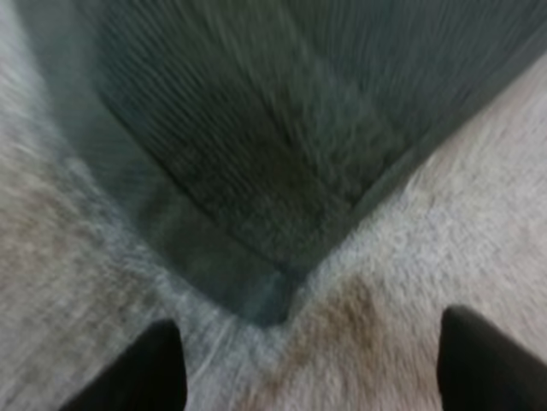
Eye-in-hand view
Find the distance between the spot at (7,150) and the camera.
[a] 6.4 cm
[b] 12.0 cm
b
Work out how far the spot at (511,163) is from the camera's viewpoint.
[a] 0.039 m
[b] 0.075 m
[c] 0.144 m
c
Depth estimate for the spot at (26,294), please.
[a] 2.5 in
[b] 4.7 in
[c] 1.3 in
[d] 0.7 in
b
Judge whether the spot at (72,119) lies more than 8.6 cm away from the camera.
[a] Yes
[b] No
a
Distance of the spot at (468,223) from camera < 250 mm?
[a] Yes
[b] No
a
